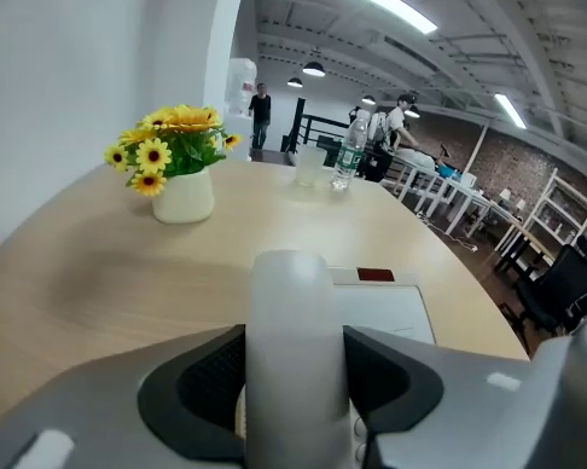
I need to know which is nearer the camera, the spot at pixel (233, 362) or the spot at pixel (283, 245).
the spot at pixel (233, 362)
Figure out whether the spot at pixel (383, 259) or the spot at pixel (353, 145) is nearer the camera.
the spot at pixel (383, 259)
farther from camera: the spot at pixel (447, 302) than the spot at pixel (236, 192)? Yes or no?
no
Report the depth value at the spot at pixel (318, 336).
76 mm
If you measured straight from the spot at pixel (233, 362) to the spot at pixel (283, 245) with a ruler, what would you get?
207 mm
